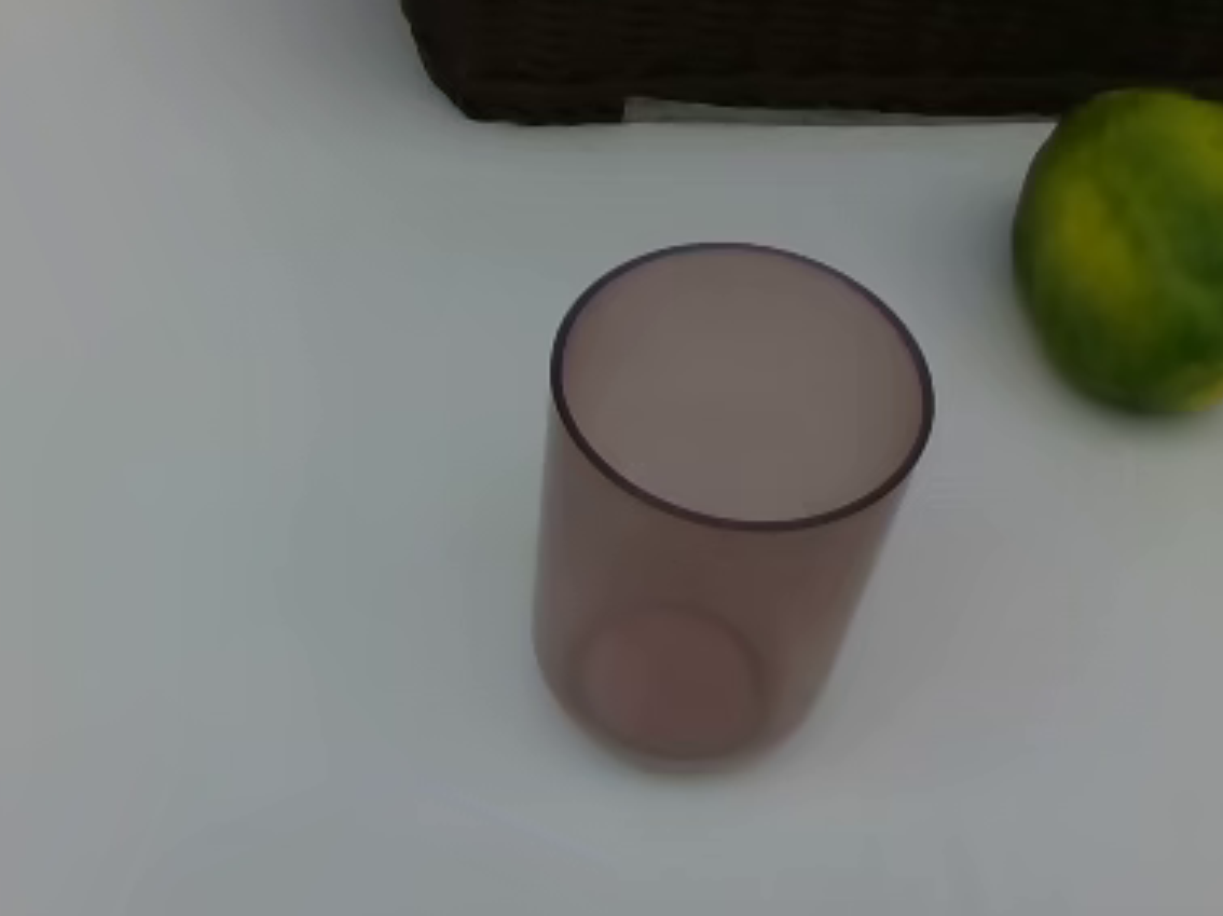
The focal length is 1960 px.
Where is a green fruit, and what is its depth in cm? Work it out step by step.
Pixel: (1156, 244)
Edge pixels: (1113, 410), (1191, 99)
Apparent size = √((1191 - 1113)² + (410 - 99)²) = 321 px
Physical size ≈ 7.1 cm
Depth = focal length · physical size / apparent size = 1960 · 7.1 / 321 = 43.4 cm
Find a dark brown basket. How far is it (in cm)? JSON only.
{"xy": [868, 11], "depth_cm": 48.9}
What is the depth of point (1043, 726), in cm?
41.6
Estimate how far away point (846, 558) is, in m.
0.34
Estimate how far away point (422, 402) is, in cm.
47.0
